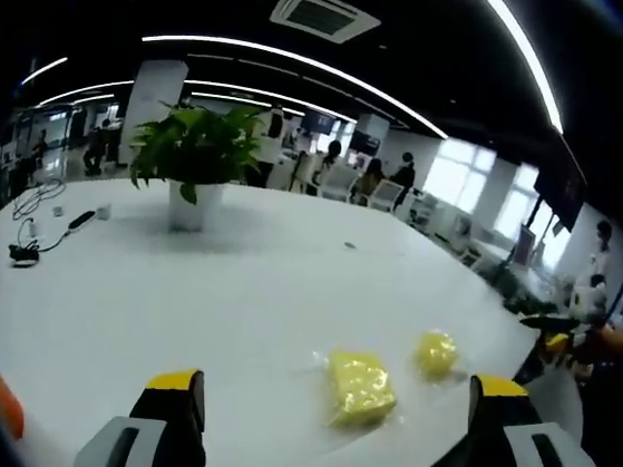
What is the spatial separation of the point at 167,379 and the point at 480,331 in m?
0.681

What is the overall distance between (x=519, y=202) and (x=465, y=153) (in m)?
1.775

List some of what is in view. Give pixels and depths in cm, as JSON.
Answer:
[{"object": "round block", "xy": [437, 352], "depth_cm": 31.4}, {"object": "white table", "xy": [247, 275], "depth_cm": 44.6}, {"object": "square block", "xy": [360, 387], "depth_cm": 22.7}, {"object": "potted plant", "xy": [195, 165], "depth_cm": 46.5}]

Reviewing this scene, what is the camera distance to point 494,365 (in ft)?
1.152

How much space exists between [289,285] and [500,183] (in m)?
5.172

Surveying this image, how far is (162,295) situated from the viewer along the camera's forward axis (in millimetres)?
320

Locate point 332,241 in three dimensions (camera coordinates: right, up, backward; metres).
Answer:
(0.066, -0.025, -0.740)

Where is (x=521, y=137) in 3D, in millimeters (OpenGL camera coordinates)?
(3643, 1944, -2721)

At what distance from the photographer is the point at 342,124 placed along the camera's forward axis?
623.7 centimetres

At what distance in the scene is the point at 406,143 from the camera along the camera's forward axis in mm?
5886

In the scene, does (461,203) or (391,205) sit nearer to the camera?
(391,205)

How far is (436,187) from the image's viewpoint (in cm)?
498.8

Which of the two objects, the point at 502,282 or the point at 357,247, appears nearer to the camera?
the point at 357,247

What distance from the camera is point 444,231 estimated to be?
459.2cm

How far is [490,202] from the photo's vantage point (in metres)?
3.806

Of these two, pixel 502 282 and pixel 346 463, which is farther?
pixel 502 282

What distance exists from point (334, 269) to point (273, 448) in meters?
0.440

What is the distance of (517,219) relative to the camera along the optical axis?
10.629 ft
